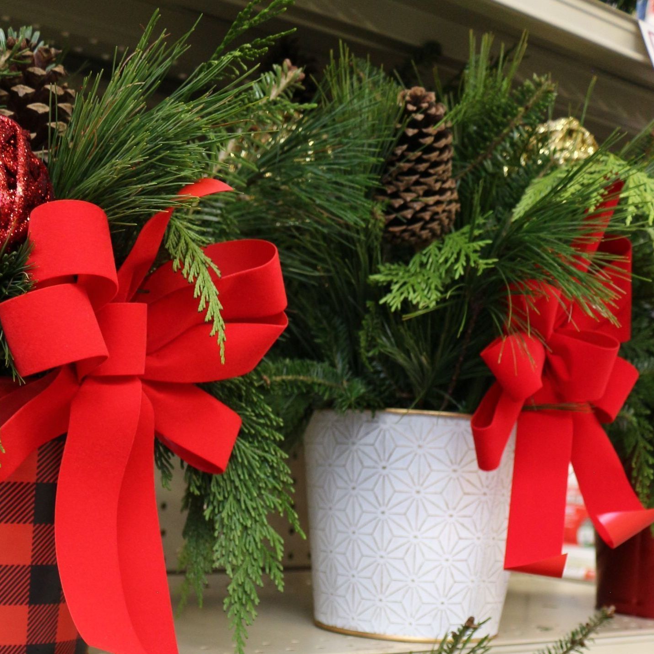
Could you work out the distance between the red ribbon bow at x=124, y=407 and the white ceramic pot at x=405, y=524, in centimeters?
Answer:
30.2 cm
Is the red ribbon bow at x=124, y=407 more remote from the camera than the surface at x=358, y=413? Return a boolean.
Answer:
False
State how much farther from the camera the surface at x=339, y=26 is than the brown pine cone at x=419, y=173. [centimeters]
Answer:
22.6 cm
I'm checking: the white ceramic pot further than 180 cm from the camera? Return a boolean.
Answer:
False
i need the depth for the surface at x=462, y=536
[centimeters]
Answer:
95.4 cm
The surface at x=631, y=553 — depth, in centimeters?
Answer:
118.4 cm
